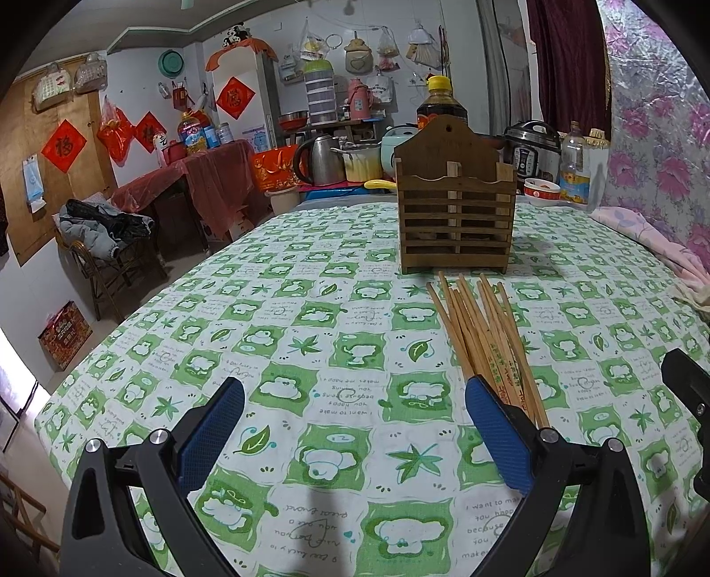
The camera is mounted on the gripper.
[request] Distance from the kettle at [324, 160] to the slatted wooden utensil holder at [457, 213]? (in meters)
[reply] 0.882
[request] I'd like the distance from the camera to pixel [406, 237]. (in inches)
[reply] 12.1
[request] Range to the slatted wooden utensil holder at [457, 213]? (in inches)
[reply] 11.1
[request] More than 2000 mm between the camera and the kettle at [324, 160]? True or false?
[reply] False.
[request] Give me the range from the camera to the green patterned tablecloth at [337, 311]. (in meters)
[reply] 0.265
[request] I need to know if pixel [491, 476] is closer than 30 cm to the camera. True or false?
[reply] True.
